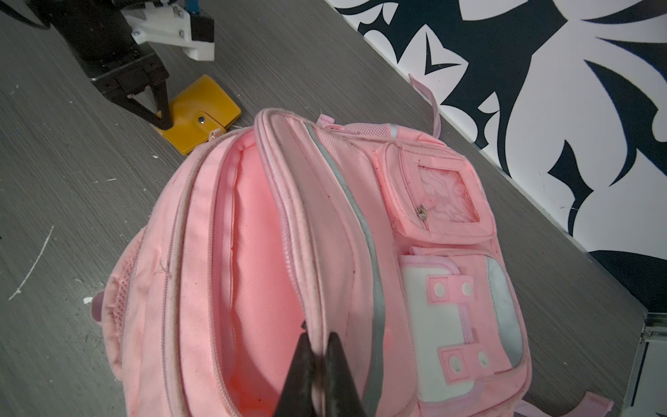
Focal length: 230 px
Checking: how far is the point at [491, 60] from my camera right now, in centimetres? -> 38 centimetres.
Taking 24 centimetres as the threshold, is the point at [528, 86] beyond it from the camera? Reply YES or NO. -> YES.
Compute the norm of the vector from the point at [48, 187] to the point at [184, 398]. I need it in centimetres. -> 35 centimetres.
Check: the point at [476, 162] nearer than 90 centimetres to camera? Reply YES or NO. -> YES.
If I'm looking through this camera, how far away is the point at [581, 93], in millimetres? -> 331 millimetres.
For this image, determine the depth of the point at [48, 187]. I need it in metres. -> 0.29 metres.
